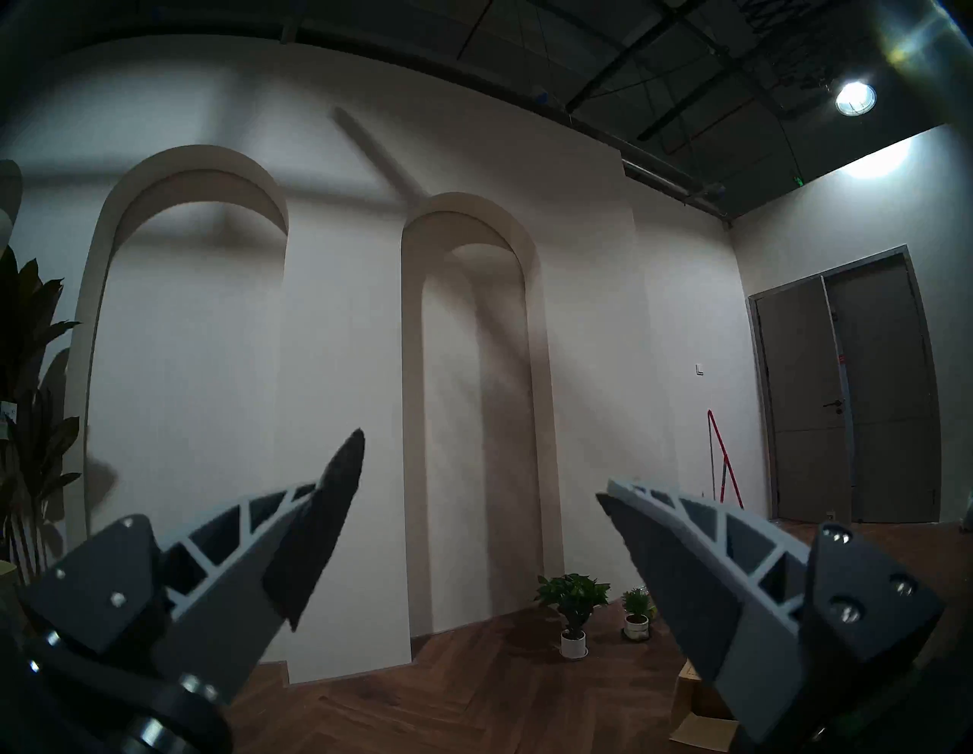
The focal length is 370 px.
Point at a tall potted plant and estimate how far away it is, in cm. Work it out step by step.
Position in the image: (576, 595)
Endpoints: (562, 655), (575, 573)
Size in the image = sqrt((575 - 562)^2 + (655 - 573)^2) = 83 px
Physical size ≈ 34.2 cm
Depth = focal length * physical size / size in the image = 370 * 34.2 / 83 = 152.5 cm
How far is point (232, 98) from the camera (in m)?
1.438
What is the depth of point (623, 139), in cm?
268.6
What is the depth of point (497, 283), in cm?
214.8
